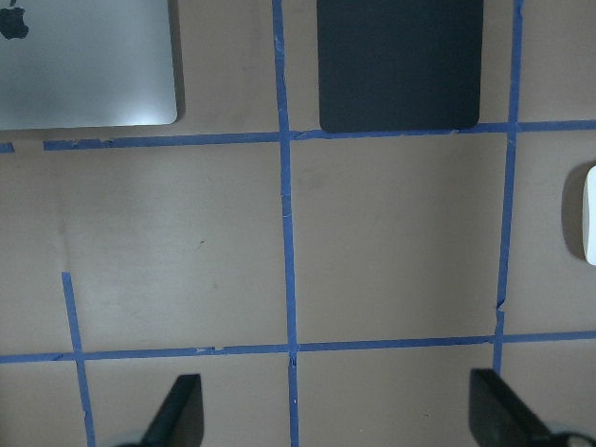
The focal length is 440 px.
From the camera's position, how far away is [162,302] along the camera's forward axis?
0.497m

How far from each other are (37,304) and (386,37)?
47.5 cm

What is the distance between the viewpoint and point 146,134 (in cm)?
45.8

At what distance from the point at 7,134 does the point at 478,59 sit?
491 millimetres

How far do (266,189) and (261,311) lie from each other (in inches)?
5.45

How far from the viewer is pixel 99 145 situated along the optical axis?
461mm

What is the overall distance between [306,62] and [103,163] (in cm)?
23.6

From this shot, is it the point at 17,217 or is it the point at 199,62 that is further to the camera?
the point at 17,217

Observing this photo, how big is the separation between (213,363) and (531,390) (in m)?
0.378

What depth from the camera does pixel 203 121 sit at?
0.456 m

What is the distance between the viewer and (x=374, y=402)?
0.525m

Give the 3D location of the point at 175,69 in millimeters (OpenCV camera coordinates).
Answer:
(-123, -155, 443)

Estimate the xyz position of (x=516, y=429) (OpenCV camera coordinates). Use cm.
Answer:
(5.6, 5.3, 11.2)

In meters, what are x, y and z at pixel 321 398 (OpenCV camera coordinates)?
(0.028, 0.208, 0.523)

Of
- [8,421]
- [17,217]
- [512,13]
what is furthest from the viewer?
[8,421]

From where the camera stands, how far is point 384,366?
51.5 centimetres

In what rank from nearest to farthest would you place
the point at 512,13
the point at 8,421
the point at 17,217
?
the point at 512,13
the point at 17,217
the point at 8,421

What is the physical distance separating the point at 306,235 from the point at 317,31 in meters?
0.209

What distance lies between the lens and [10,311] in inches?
19.62

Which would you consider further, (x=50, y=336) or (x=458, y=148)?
(x=50, y=336)

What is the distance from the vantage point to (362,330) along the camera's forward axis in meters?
0.505

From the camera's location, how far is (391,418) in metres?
0.530
